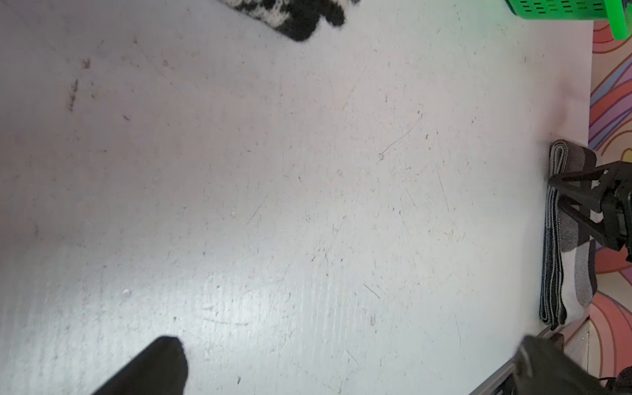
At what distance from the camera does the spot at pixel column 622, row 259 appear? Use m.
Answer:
~0.615 meters
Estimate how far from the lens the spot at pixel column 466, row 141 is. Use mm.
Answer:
~305 millimeters
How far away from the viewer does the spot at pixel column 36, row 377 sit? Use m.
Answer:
~0.133 meters
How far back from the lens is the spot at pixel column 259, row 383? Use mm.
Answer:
~190 millimeters
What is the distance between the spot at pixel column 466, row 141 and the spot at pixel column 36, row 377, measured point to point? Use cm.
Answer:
~30.2 centimeters
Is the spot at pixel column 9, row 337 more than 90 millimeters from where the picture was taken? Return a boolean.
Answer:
true
